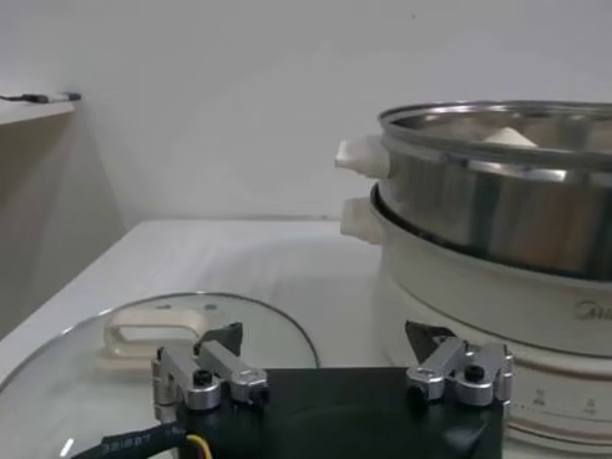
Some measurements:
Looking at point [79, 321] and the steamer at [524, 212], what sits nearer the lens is the steamer at [524, 212].
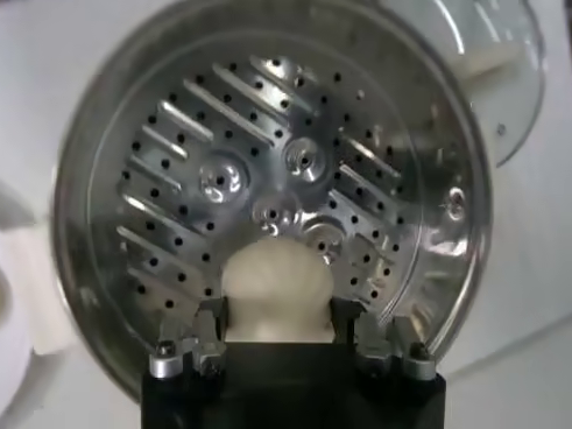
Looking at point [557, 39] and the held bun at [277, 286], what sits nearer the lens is the held bun at [277, 286].
